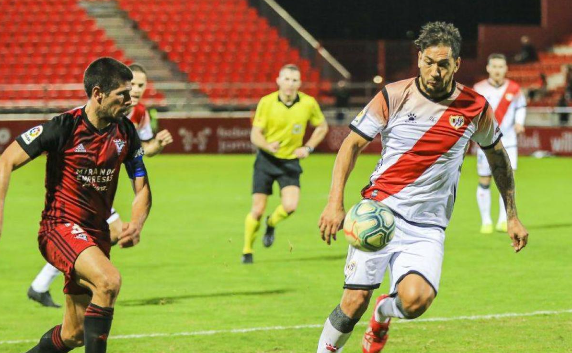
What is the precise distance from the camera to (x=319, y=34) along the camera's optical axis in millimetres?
73359

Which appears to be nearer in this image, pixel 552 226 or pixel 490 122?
pixel 490 122

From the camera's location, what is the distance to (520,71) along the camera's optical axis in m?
67.0

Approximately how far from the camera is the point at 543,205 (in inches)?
1312

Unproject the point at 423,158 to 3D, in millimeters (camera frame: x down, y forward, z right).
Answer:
(-108, 11899, 839)

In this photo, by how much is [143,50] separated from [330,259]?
41.5 m

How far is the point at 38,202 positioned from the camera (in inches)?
1349

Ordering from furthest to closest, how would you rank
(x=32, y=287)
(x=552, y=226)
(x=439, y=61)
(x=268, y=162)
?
(x=552, y=226)
(x=268, y=162)
(x=32, y=287)
(x=439, y=61)

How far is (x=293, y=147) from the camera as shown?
2292 cm

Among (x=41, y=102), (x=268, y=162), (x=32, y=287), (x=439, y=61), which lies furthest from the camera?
(x=41, y=102)

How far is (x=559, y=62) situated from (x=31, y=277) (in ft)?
155

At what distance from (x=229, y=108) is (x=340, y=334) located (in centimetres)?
4586

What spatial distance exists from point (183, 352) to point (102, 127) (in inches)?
112

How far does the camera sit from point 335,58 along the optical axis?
61.5m

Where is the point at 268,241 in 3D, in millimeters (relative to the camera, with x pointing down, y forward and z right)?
(807, 24116, -217)

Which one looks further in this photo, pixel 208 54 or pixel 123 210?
pixel 208 54

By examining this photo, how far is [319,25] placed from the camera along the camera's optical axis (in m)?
73.1

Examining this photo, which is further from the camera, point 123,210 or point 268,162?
point 123,210

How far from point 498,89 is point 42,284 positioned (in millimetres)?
11822

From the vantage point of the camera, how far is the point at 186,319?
16224 mm

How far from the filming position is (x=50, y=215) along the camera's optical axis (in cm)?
1155

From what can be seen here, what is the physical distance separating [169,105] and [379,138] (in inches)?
244

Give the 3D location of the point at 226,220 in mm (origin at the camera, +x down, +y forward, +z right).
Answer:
(674, 29788, -912)
